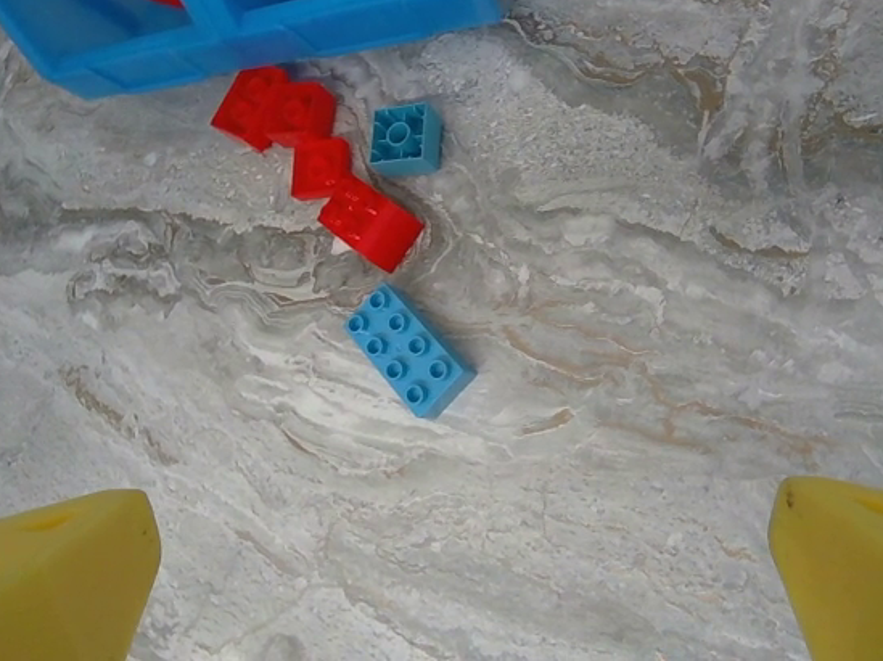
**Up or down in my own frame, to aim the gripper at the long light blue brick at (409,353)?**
down

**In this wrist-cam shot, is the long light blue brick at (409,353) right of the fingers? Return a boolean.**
false

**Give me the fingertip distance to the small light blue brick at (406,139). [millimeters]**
approx. 256 millimeters

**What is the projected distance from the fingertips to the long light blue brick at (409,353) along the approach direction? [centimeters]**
approx. 18.4 centimeters

